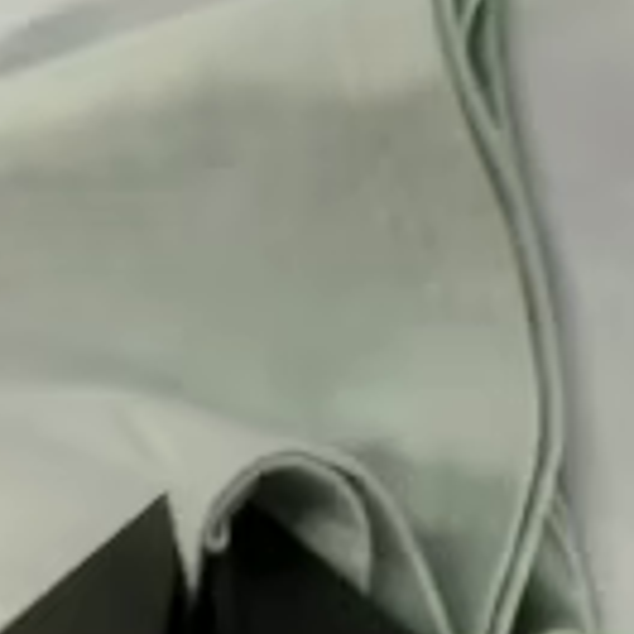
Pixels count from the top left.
Say how much deeper the surface at 88,223 sits than the surface at 583,602. Measure in centimeters.
The distance from the camera to the surface at 88,223 exceeds that to the surface at 583,602 by 3.2 cm.

For this image, determine the depth of the surface at 540,497. Measure in centimeters.
From the viewpoint of this photo, the surface at 540,497 is 19.9 cm away.

Find the depth of the surface at 204,103. Measure in centimeters.
From the viewpoint of this photo, the surface at 204,103 is 20.8 cm away.

What's the depth of the surface at 237,165 in this frame? Measure in centimeters.
Looking through the camera, the surface at 237,165 is about 21.0 cm away.

Between the surface at 573,74 and the surface at 319,184, which is further from where the shot was taken?
Looking at the surface at 319,184 and the surface at 573,74, the one further back is the surface at 319,184.

What is the true 3D distance from the surface at 573,74 to the surface at 88,223? Measure in centimeters.
Taking depth into account, the surface at 573,74 and the surface at 88,223 are 10.9 cm apart.

